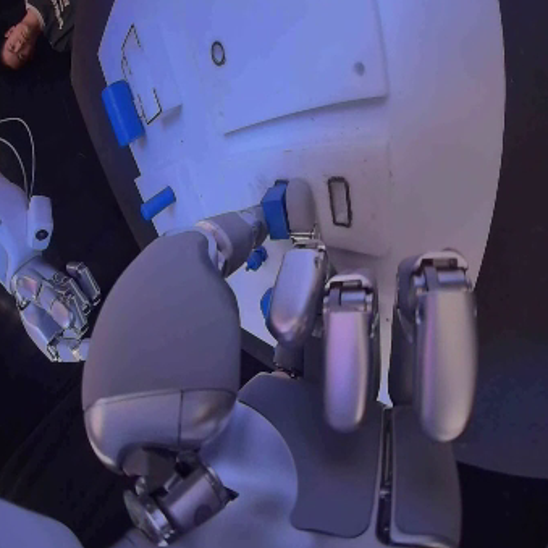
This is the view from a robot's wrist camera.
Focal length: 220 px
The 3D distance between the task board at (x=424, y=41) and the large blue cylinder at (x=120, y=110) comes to 0.27 m.
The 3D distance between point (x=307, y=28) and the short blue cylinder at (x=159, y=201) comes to 0.19 m.
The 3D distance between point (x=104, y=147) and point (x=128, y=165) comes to 0.15 m.
